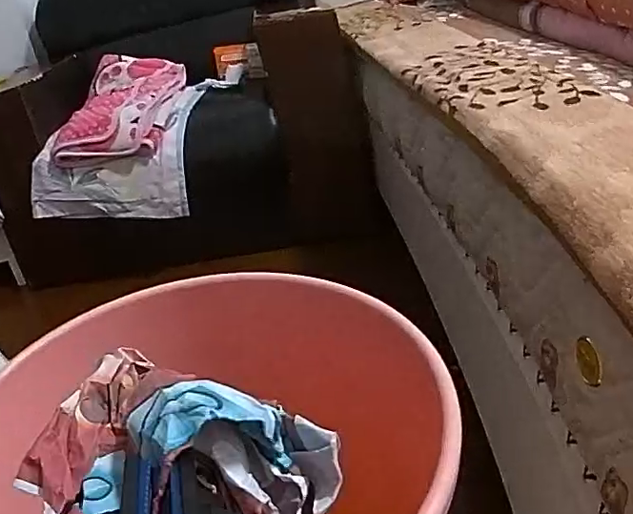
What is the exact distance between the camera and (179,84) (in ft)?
4.66

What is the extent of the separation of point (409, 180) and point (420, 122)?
0.17m

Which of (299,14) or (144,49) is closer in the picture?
(299,14)

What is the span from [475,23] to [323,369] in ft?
3.13

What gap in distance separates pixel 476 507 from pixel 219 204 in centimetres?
87.9

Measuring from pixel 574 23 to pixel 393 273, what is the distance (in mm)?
660

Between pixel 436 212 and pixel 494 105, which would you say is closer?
pixel 494 105

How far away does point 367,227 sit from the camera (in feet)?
4.58

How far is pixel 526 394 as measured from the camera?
22.46 inches

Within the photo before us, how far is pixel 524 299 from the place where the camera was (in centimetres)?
55.0

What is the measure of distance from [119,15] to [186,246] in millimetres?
772

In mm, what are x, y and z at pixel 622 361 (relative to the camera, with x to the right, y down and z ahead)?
(213, 62, 358)

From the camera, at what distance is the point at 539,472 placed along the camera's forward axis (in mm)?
531

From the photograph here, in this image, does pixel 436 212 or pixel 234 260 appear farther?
pixel 234 260

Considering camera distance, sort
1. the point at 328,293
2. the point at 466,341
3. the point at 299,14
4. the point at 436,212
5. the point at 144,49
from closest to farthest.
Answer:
the point at 328,293 → the point at 466,341 → the point at 436,212 → the point at 299,14 → the point at 144,49

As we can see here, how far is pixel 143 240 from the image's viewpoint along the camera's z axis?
1.36 m

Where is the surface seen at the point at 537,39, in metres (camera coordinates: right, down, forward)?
(0.377, -0.350, 0.869)

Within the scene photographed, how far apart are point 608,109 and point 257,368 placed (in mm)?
450

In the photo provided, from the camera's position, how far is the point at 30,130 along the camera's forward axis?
1223 mm

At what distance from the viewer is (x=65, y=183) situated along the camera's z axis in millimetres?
1230

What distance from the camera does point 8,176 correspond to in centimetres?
126.4

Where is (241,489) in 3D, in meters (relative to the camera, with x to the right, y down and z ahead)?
(-0.014, 0.047, 0.113)

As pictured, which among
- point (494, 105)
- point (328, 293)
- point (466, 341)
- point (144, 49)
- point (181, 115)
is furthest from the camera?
point (144, 49)
